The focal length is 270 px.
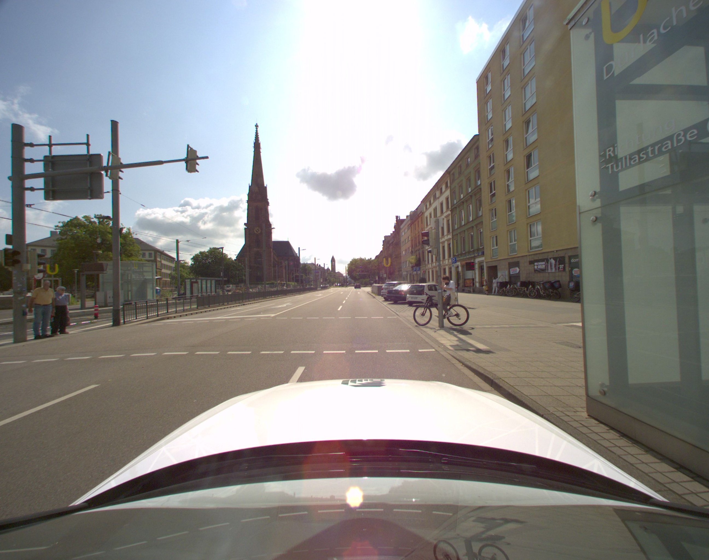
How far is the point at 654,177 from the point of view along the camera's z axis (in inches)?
83.2

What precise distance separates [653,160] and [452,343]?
4.97 meters

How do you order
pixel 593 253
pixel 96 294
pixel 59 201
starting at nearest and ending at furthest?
pixel 593 253 → pixel 59 201 → pixel 96 294

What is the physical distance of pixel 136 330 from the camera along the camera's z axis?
10026 millimetres

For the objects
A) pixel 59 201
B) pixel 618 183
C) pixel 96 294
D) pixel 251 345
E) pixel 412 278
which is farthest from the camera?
pixel 412 278

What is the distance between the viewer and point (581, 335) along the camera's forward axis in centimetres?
277

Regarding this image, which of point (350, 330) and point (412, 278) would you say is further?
point (412, 278)

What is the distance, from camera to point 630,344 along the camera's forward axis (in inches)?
90.8

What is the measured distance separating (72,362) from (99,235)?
83771 millimetres

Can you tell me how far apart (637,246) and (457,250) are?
120ft

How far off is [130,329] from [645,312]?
1451cm

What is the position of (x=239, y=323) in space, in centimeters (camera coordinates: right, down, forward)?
(-483, 178, 1065)

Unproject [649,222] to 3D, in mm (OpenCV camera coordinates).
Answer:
(2350, -449, 2151)

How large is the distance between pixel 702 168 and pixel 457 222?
35.9 metres

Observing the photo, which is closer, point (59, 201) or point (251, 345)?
point (251, 345)

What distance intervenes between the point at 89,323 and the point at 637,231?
20.9 m

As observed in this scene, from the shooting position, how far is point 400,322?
32.6 ft

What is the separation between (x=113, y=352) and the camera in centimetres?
627

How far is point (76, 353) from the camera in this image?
641 centimetres

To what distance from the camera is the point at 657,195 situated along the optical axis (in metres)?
2.07

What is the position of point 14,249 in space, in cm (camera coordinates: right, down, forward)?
(-1106, -92, 851)

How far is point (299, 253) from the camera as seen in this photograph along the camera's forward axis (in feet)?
170

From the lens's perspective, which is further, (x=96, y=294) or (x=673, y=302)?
(x=96, y=294)
